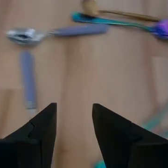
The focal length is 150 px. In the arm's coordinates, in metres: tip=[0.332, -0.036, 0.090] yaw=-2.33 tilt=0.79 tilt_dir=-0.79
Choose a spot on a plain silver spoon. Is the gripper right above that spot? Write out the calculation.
Plain silver spoon: pixel (24, 35)
Where the gripper would land: (68, 131)
Error right in the picture ≈ -0.067 m
Error up in the picture ≈ 0.138 m
Picture right, in the arm's axes = (cos(yaw), sin(yaw)) = (cos(-2.33), sin(-2.33)) = (-0.688, -0.725)
Picture up, in the arm's axes = (-sin(yaw), cos(yaw)) = (0.725, -0.688)
Move = error right · picture right + error up · picture up = -0.067 · (-0.688, -0.725) + 0.138 · (0.725, -0.688) = (0.146, -0.046) m
New position = tip + move = (0.332, -0.036) + (0.146, -0.046) = (0.478, -0.082) m
Length of the move = √(0.146² + (-0.046)²) = 0.153 m
Lined up (within 0.02 m)? 0.153 ≥ 0.02, so no
